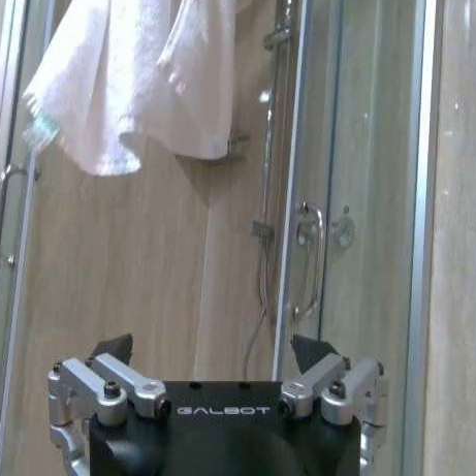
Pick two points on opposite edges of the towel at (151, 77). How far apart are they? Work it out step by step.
True span ≈ 29.3 cm
Edge pixels: (33, 77), (232, 77)
Apparent span = 232 − 33 = 199 px
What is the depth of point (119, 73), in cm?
51.0
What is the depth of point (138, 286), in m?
1.331
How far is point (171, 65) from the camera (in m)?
0.425
